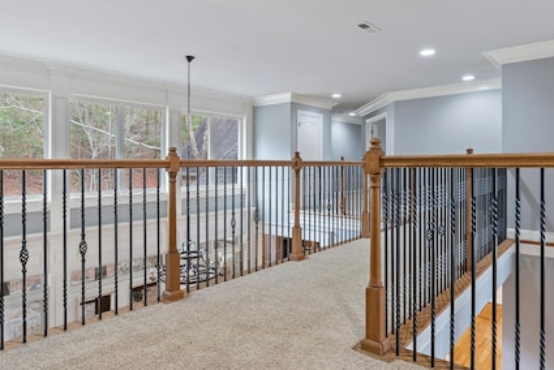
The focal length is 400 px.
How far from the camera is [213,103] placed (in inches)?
300

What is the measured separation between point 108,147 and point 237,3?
12.5ft

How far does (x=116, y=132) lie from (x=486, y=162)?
19.1ft

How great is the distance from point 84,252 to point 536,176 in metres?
4.86

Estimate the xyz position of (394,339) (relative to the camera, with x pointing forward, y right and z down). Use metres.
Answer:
(2.30, 0.67, 0.87)

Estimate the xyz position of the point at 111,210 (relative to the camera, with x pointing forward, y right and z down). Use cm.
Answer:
(633, -256, 38)

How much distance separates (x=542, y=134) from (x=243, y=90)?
190 inches

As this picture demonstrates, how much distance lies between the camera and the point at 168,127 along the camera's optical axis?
22.8 feet

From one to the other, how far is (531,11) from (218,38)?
3.10m

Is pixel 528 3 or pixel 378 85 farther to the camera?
pixel 378 85

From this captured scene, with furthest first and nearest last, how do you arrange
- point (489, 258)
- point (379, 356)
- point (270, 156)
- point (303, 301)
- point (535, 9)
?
point (270, 156)
point (489, 258)
point (535, 9)
point (303, 301)
point (379, 356)

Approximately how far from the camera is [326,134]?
8707 mm

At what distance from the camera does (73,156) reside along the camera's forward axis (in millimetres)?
5962

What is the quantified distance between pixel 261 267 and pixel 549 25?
3.76 m

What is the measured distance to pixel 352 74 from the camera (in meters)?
6.06

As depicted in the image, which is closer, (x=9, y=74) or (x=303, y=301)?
(x=303, y=301)

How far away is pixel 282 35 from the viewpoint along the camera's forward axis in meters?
4.25

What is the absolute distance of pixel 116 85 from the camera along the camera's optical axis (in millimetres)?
6250

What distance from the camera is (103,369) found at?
6.81 feet

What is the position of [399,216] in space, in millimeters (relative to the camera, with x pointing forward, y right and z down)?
(2347, 726, 185)

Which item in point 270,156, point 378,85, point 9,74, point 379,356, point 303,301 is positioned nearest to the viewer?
point 379,356

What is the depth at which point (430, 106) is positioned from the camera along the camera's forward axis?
7.08m
